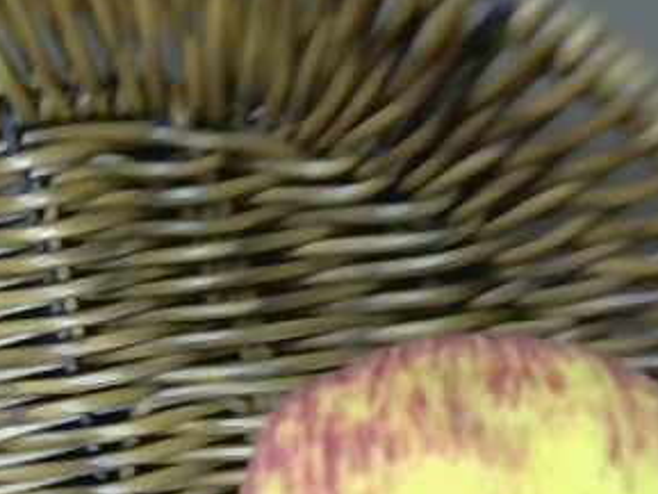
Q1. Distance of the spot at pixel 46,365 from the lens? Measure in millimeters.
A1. 183 millimeters, roughly.

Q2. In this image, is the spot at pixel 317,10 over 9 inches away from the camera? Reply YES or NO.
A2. NO.

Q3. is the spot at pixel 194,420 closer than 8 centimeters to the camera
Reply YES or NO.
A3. NO.

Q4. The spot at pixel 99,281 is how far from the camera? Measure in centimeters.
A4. 17.8 centimeters.

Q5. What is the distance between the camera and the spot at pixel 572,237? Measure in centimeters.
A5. 16.1 centimeters or so.

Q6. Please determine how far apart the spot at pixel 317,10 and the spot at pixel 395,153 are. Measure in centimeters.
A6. Just about 2.9 centimeters.

